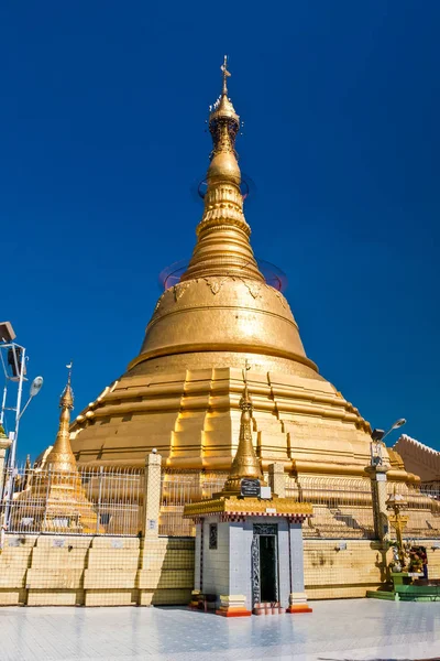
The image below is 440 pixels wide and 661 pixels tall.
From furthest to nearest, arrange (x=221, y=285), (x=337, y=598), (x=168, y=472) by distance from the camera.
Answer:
(x=221, y=285) > (x=168, y=472) > (x=337, y=598)

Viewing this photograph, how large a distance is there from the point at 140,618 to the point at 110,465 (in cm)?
848

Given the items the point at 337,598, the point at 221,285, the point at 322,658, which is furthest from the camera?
the point at 221,285

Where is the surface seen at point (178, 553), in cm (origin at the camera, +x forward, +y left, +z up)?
(1405, 97, -522)

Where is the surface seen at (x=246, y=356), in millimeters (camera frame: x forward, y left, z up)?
(23844, -1072, -1028)

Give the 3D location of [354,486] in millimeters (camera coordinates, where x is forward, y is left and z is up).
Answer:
(18703, -4204, -4856)

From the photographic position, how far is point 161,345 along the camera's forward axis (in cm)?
2542

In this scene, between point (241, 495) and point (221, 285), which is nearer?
point (241, 495)

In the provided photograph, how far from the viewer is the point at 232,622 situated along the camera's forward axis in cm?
1100

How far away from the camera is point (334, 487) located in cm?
1836

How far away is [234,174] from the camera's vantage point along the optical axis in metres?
32.2

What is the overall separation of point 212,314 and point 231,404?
217 inches

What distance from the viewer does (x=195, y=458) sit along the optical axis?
60.7 feet

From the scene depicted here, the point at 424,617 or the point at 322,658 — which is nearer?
the point at 322,658

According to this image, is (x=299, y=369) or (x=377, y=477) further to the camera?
(x=299, y=369)

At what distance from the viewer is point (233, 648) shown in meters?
8.52

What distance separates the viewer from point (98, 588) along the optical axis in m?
13.1

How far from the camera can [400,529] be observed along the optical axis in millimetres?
16703

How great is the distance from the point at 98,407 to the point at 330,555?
1249 centimetres

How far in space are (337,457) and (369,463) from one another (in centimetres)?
167

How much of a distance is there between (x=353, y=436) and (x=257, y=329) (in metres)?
5.80

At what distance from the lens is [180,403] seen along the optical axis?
21203mm

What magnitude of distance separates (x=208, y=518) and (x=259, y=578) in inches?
69.9
